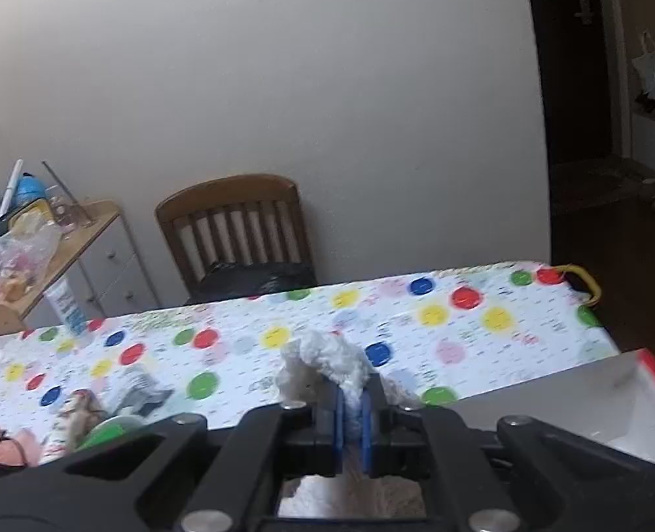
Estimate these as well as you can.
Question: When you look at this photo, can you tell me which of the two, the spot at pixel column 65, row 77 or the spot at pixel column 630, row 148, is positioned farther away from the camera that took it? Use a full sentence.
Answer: Of the spot at pixel column 65, row 77 and the spot at pixel column 630, row 148, the more distant from the viewpoint is the spot at pixel column 630, row 148.

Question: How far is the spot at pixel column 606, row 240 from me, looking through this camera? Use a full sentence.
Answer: The depth at the spot at pixel column 606, row 240 is 200 centimeters.

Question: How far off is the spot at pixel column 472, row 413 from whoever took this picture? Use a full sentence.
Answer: The camera is separated from the spot at pixel column 472, row 413 by 34 centimeters.

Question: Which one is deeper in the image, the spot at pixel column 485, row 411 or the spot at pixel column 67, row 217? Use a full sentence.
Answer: Of the spot at pixel column 67, row 217 and the spot at pixel column 485, row 411, the one sitting further away is the spot at pixel column 67, row 217.

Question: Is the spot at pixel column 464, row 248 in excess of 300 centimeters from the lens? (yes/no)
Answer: no

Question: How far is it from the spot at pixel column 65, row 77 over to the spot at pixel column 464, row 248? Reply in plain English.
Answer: Straight-line distance, the spot at pixel column 65, row 77 to the spot at pixel column 464, row 248: 130 centimeters.

